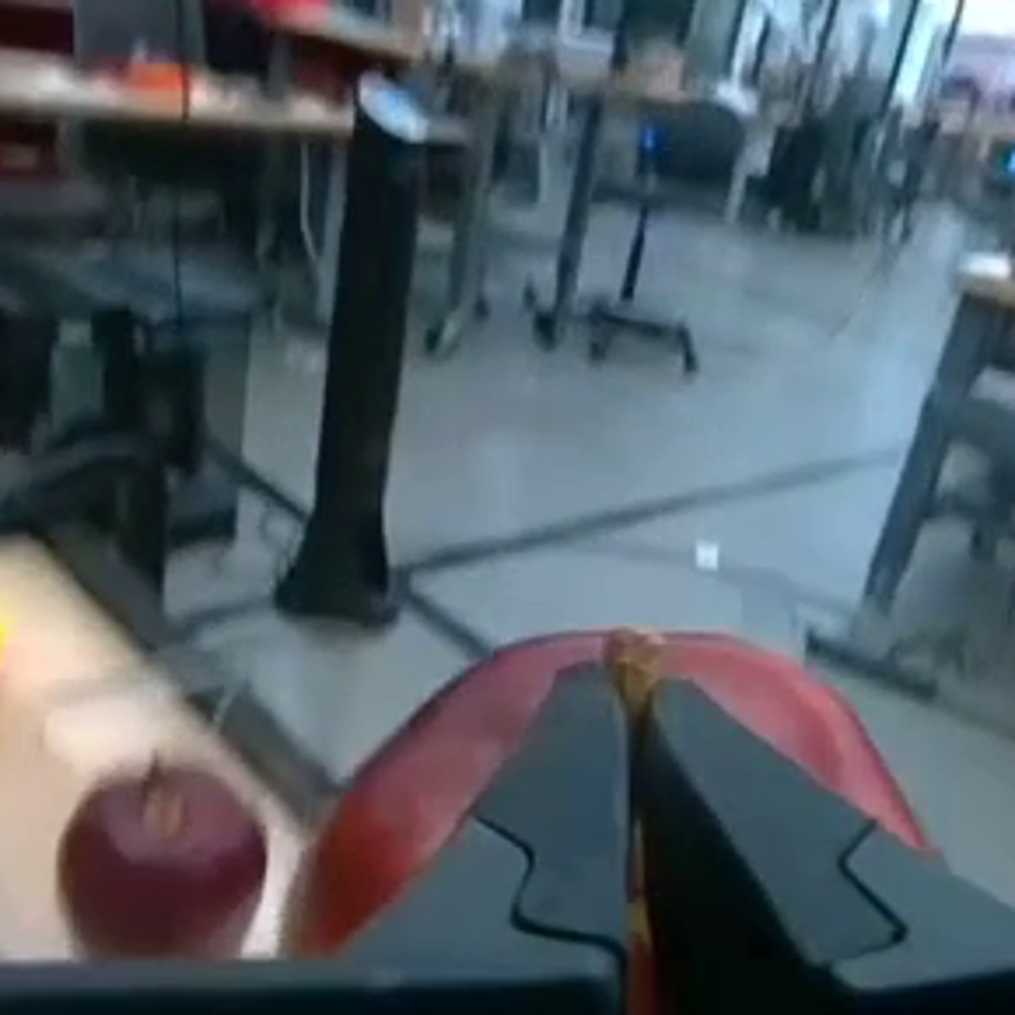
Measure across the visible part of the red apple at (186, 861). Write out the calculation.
True size: about 6.5 cm
Opposite edges: (61, 861), (264, 861)
Size in the image = 264 - 61 = 203 px
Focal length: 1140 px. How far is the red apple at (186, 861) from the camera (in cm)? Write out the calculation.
Distance from the camera = focal length * true size / size in the image = 1140 * 6.5 / 203 = 36.5 cm
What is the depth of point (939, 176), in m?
4.95
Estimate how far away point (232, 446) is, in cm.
244.6
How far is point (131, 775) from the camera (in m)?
0.39
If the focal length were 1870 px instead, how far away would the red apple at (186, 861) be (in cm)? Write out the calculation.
Distance from the camera = focal length * true size / size in the image = 1870 * 6.5 / 203 = 59.9 cm
